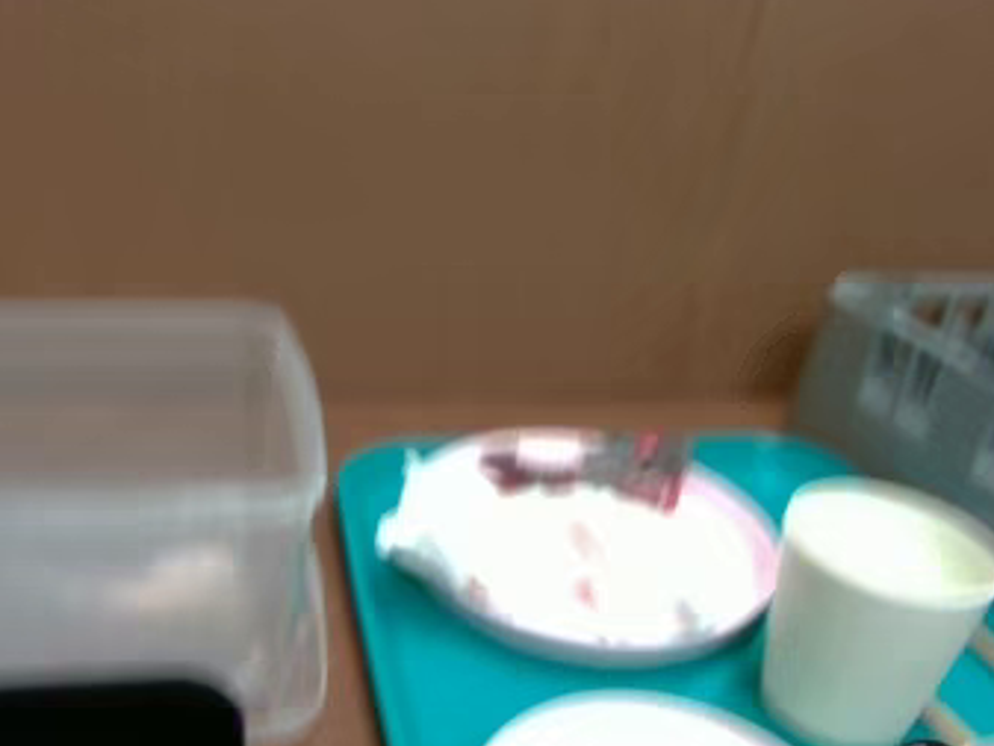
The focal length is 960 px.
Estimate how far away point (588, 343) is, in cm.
66.7
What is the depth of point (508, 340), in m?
0.655
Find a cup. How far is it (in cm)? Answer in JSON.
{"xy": [845, 659], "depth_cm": 34.9}
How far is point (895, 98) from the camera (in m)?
0.622
